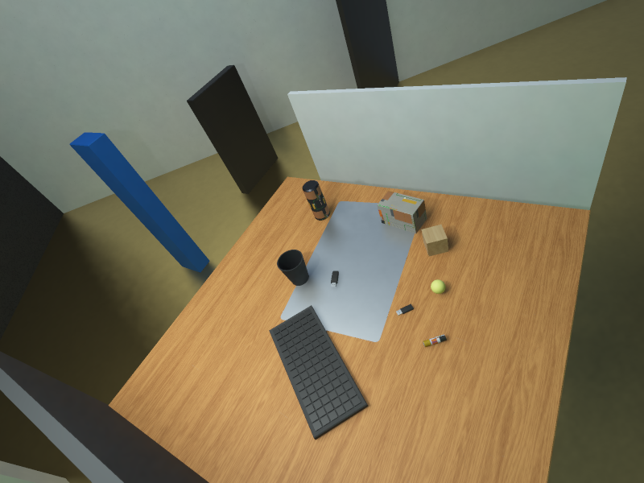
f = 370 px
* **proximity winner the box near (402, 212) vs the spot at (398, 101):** box near (402, 212)
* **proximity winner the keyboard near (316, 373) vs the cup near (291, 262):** keyboard
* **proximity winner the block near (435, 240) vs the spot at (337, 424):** spot at (337, 424)
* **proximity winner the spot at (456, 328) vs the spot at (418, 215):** spot at (456, 328)
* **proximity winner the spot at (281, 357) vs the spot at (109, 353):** spot at (281, 357)
